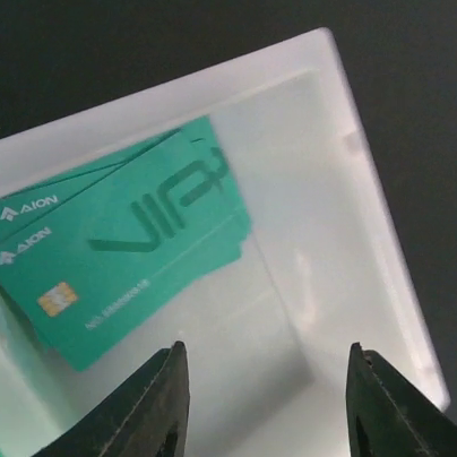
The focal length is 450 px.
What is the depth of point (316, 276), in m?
0.18
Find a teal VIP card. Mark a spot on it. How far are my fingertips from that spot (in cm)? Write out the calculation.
Where the fingertips would meet: pixel (268, 372), depth: about 9.6 cm
Teal VIP card: pixel (104, 259), depth: about 16.7 cm
Forward = object depth - fingertip depth = 16.7 - 9.6 = 7.1 cm
Right of the fingertips: about -6.1 cm
Down from the fingertips: about -1.8 cm
Straight-line distance = sqrt(forward^2 + right^2 + down^2) = sqrt(7.1^2 + (-6.1)^2 + (-1.8)^2) = 9.5 cm
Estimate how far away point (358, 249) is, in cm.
15.1
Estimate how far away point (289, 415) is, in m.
0.22
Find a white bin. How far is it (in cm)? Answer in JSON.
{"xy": [318, 283], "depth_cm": 18.0}
